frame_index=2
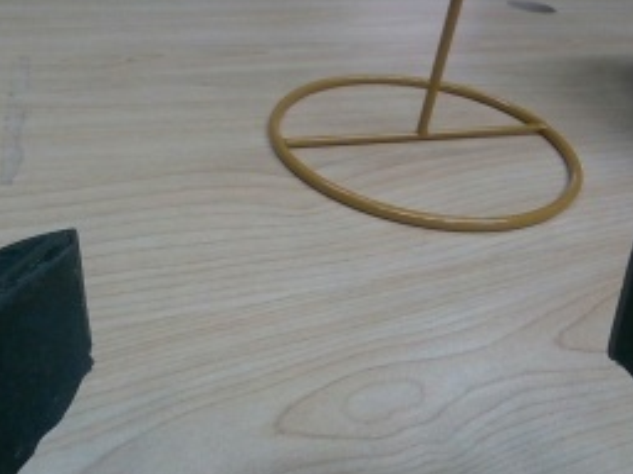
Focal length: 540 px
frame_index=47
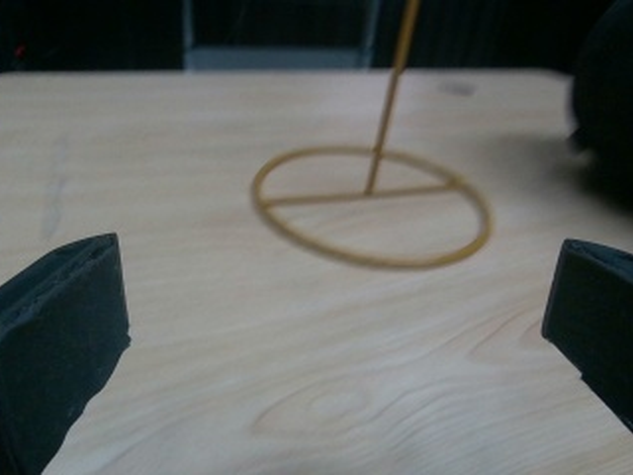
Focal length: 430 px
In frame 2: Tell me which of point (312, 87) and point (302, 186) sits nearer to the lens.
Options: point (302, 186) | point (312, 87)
point (302, 186)

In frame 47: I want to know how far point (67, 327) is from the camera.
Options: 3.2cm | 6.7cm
6.7cm

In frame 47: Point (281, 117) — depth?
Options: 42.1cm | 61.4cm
42.1cm

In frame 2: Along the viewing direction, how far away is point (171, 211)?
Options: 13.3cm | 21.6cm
21.6cm

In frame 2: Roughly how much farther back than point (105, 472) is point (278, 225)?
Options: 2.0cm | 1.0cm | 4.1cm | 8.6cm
8.6cm

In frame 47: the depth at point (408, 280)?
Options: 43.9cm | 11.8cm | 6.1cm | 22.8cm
22.8cm

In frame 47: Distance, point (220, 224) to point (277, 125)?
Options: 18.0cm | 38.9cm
18.0cm

